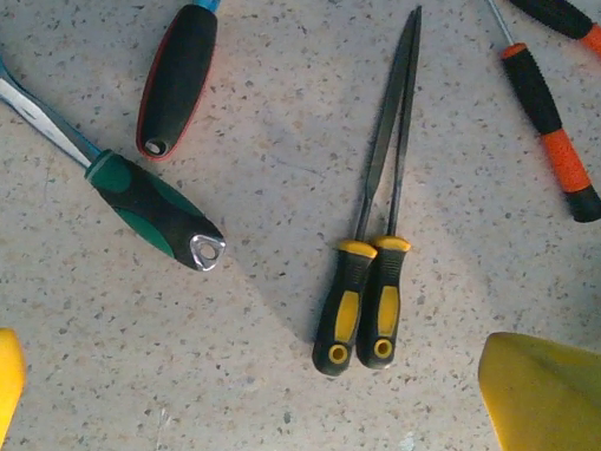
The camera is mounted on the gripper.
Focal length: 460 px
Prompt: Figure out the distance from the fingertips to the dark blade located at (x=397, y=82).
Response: Approximately 0.169m

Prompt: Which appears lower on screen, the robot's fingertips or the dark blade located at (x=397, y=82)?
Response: The robot's fingertips

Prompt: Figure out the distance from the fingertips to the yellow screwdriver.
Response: Approximately 0.123m

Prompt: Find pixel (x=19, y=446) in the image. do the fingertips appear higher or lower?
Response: Higher

